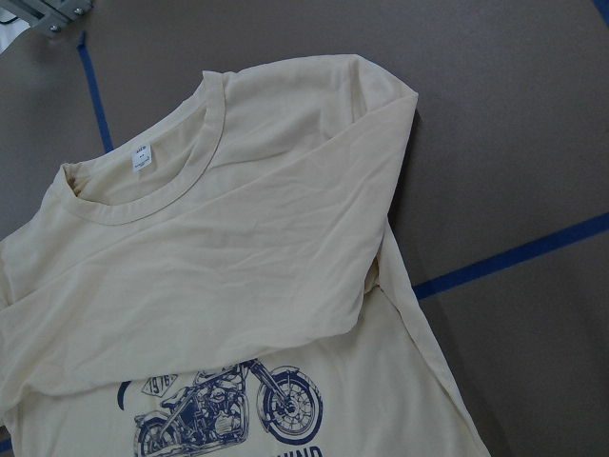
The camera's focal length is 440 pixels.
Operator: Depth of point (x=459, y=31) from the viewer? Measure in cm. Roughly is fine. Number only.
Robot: 31
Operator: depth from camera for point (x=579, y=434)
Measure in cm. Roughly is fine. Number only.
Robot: 26
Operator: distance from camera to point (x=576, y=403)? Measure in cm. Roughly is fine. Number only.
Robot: 26
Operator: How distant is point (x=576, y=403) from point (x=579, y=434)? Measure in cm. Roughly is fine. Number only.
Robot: 2
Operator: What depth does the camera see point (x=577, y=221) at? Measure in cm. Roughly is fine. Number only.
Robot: 27
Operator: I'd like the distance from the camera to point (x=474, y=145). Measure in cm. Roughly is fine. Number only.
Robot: 30
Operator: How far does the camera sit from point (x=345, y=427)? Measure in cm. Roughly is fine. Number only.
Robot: 31
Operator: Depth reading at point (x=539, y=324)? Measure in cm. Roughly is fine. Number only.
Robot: 27
